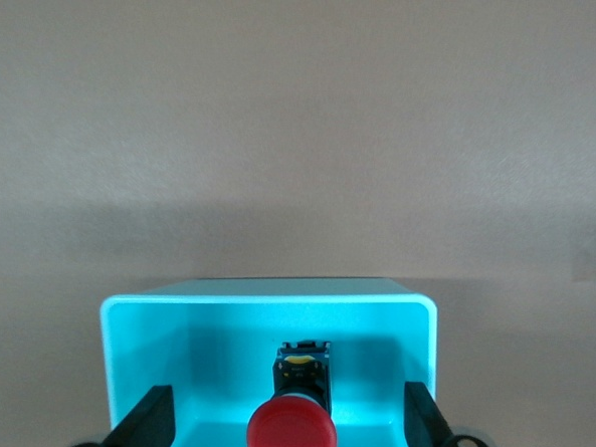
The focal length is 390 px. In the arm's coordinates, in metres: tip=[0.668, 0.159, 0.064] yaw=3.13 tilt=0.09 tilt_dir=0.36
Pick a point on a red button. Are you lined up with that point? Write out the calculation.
Red button: at (292, 437)
Where the gripper would land: (291, 390)
Offset right in the image ≈ 0.001 m
Offset up in the image ≈ -0.016 m
Image right, in the arm's axes = (cos(yaw), sin(yaw)) = (cos(3.13), sin(3.13)) = (-1.000, 0.012)
Image up, in the arm's axes = (-sin(yaw), cos(yaw)) = (-0.012, -1.000)
Move = offset right · image right + offset up · image up = 0.001 · (-1.000, 0.012) + (-0.016) · (-0.012, -1.000) = (-0.001, 0.016) m
Target = tip + move = (0.668, 0.159) + (-0.001, 0.016) = (0.667, 0.175) m
Length of the move = √((-0.001)² + 0.016²) = 0.016 m
Lined up (within 0.02 m)? 0.016 < 0.02, so yes
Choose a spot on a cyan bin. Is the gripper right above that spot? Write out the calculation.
Cyan bin: at (263, 299)
Where the gripper would land: (291, 390)
Offset right in the image ≈ -0.011 m
Offset up in the image ≈ 0.039 m
Image right, in the arm's axes = (cos(yaw), sin(yaw)) = (cos(3.13), sin(3.13)) = (-1.000, 0.012)
Image up, in the arm's axes = (-sin(yaw), cos(yaw)) = (-0.012, -1.000)
Move = offset right · image right + offset up · image up = -0.011 · (-1.000, 0.012) + 0.039 · (-0.012, -1.000) = (0.011, -0.039) m
Target = tip + move = (0.668, 0.159) + (0.011, -0.039) = (0.679, 0.120) m
Length of the move = √(0.011² + (-0.039)²) = 0.041 m
Lined up (within 0.02 m)? 0.041 ≥ 0.02, so no
